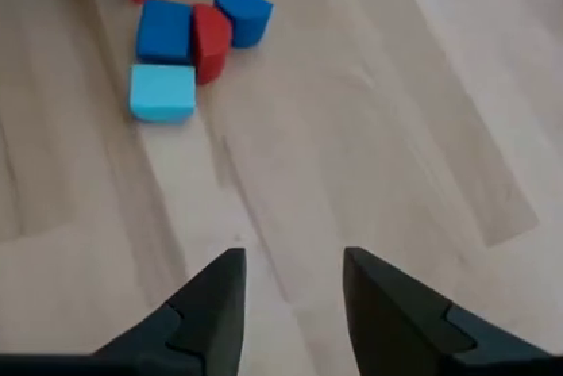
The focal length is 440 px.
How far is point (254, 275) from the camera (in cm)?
24.7
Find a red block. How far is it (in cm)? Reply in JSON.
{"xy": [212, 25], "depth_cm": 26.0}
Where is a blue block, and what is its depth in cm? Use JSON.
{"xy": [247, 10], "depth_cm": 26.9}
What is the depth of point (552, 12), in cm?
37.3
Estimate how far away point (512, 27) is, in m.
0.36
